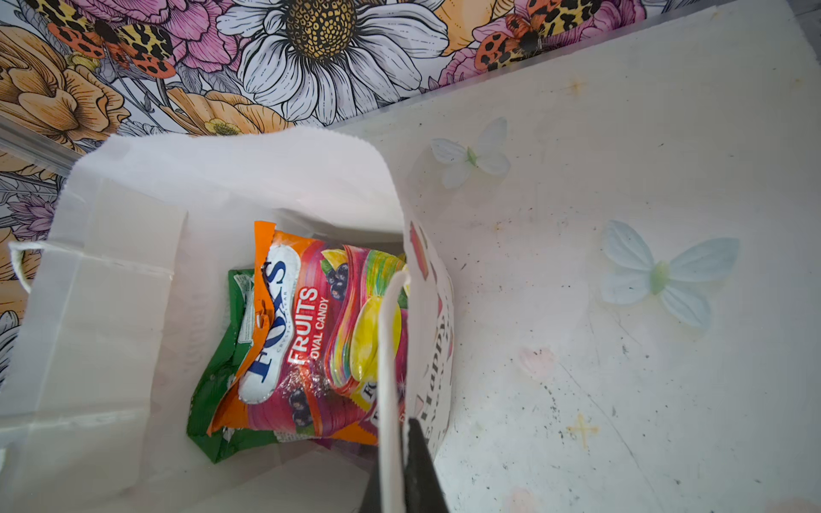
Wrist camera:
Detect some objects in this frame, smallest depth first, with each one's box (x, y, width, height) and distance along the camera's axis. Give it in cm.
white paper bag: [0, 128, 453, 384], 15.8 cm
green snack packet: [186, 269, 92, 194], 19.4 cm

